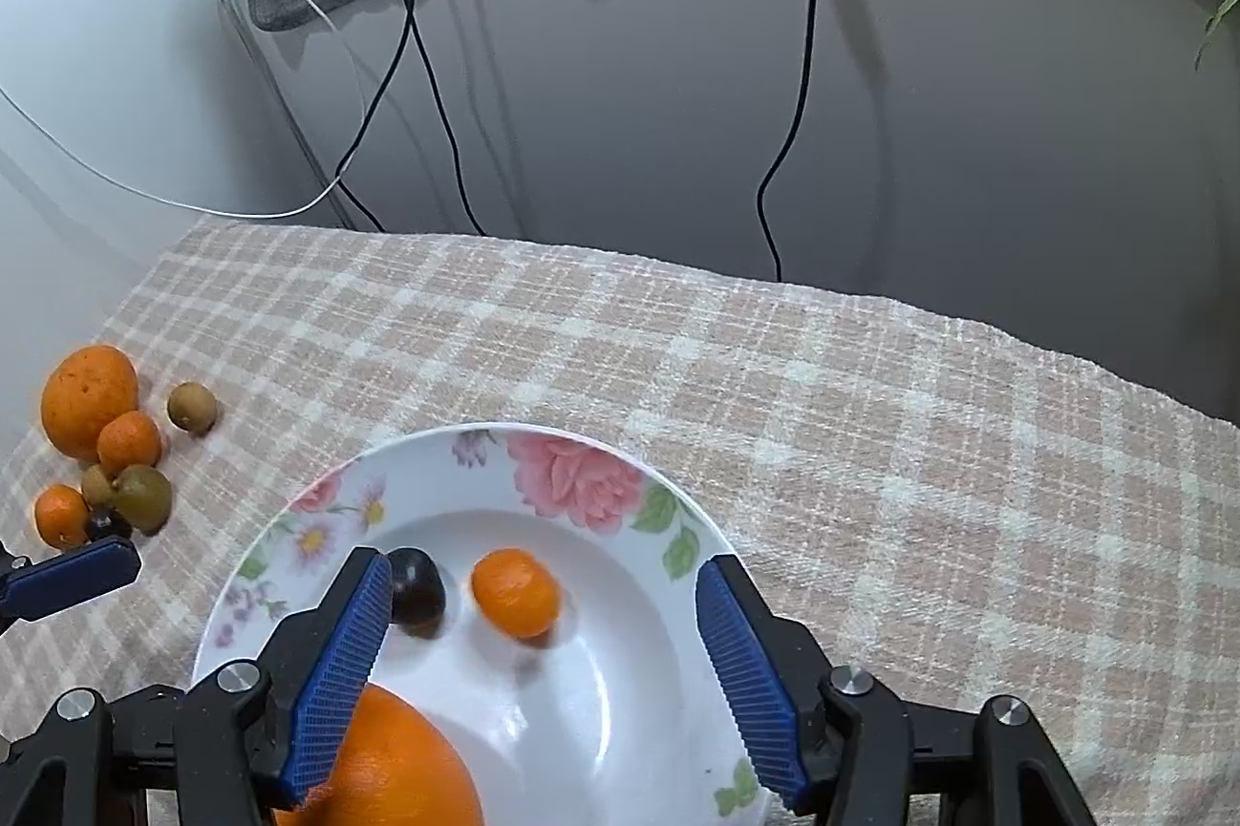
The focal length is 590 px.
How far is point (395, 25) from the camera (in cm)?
37.6
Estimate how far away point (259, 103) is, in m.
0.482
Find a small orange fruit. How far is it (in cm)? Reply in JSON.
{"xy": [516, 591], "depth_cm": 16.3}
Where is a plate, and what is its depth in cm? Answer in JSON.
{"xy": [601, 751], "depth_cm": 14.5}
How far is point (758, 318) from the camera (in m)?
0.229
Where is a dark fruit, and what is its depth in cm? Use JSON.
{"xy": [416, 578], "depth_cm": 17.5}
